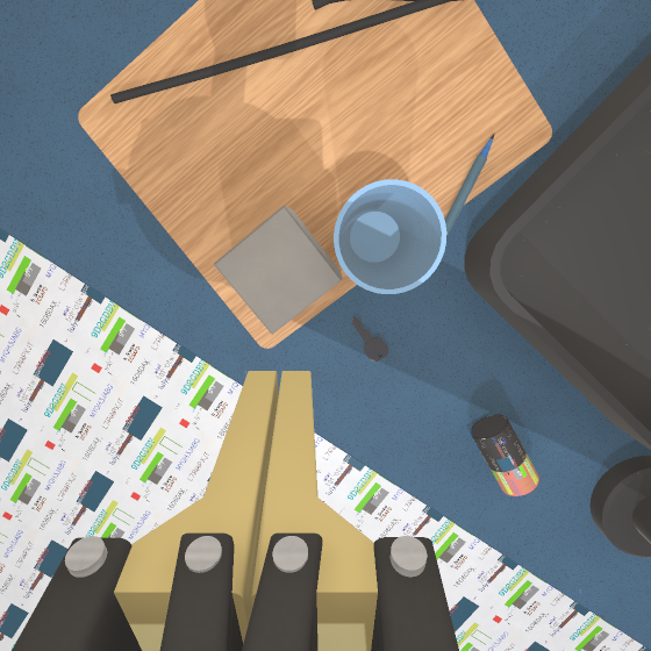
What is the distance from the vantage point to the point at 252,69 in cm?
32.0

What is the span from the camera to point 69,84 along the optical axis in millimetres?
326

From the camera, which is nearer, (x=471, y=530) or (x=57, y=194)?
(x=57, y=194)

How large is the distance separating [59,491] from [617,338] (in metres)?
1.57

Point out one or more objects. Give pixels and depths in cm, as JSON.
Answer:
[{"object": "key", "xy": [371, 343], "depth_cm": 36.0}, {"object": "pen", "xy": [467, 186], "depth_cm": 32.7}, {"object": "cube", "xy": [279, 269], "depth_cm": 28.9}, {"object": "battery", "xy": [505, 455], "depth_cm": 34.8}, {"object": "cup", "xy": [390, 236], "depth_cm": 34.0}]

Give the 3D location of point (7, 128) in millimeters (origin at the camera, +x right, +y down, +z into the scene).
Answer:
(-249, -154, 333)

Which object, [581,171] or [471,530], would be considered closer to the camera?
[581,171]

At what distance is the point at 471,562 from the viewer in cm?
138.7

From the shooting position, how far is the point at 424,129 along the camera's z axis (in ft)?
1.07

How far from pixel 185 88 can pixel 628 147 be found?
340 millimetres

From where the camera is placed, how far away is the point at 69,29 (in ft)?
1.04

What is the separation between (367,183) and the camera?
13.23 inches

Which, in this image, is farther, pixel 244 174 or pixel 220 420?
pixel 220 420

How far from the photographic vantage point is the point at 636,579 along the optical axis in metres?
0.41

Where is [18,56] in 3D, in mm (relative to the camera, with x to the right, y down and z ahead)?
(-233, -204, 322)

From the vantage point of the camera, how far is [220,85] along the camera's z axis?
0.32 meters

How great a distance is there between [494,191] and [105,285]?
32.7 centimetres

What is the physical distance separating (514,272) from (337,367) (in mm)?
165
